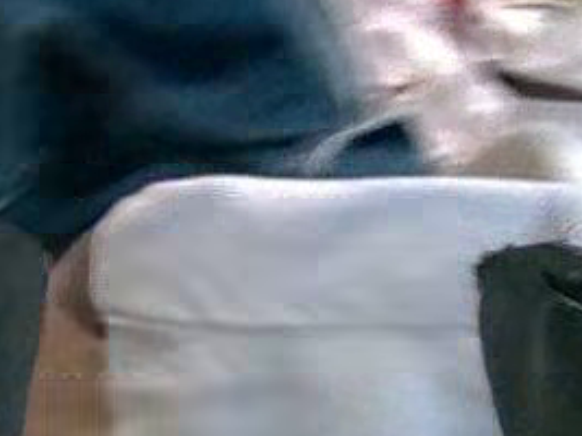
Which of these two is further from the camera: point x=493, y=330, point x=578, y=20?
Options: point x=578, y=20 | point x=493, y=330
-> point x=578, y=20
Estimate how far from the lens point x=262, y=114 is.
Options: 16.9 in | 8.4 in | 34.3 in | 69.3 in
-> 16.9 in
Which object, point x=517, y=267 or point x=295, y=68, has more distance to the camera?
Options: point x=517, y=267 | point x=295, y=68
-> point x=295, y=68
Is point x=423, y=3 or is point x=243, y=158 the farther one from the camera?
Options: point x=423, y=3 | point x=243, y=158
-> point x=423, y=3
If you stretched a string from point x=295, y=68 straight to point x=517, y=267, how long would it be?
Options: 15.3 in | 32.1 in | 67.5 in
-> 15.3 in
